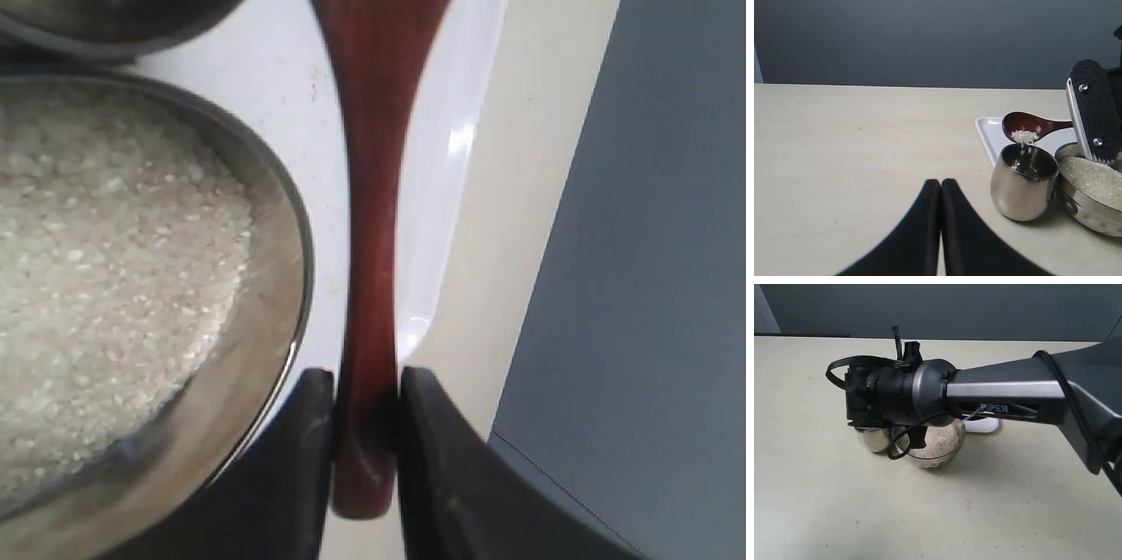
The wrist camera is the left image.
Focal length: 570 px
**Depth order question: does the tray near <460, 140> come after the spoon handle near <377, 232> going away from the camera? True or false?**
True.

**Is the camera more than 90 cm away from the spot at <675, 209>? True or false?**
False.

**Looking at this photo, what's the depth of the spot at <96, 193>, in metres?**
The z-distance from the camera to the spot at <96, 193> is 0.135 m.

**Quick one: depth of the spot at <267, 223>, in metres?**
The camera sees the spot at <267, 223> at a depth of 0.162 m.

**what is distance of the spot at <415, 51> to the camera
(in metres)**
Looking through the camera, the spot at <415, 51> is about 0.087 m away.

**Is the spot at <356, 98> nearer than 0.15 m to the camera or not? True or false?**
True.

